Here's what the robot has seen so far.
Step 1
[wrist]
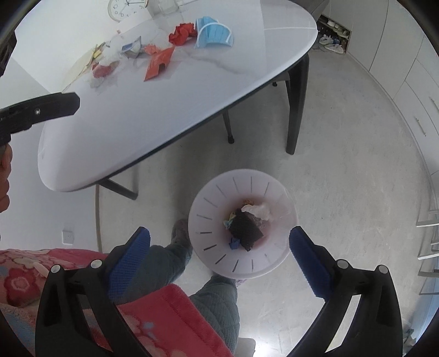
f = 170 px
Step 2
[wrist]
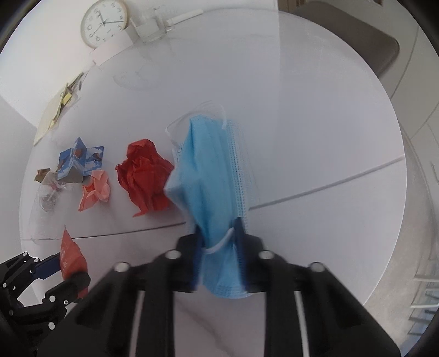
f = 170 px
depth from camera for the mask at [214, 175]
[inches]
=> 4.4
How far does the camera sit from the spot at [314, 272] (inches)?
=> 2.4
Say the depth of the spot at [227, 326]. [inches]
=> 4.2
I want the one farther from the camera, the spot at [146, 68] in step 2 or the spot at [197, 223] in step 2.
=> spot at [146, 68] in step 2
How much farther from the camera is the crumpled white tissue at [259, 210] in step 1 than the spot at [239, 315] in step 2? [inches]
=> 16.2
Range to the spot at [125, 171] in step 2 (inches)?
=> 5.4
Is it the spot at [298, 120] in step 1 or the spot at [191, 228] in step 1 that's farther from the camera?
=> spot at [298, 120] in step 1
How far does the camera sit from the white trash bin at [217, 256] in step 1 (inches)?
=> 16.4
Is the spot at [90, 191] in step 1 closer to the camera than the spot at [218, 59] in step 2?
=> no
